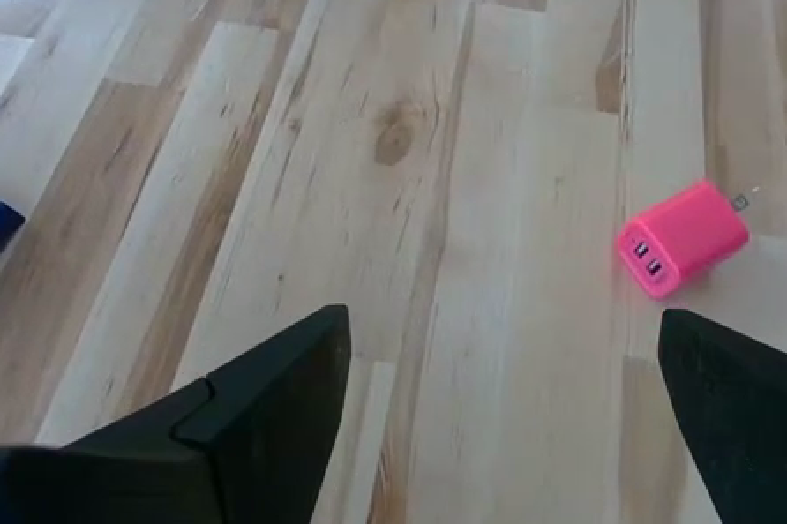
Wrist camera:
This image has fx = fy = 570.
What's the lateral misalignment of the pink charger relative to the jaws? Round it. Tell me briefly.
Estimate: 0.08 m right.
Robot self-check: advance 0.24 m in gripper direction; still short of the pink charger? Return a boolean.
False
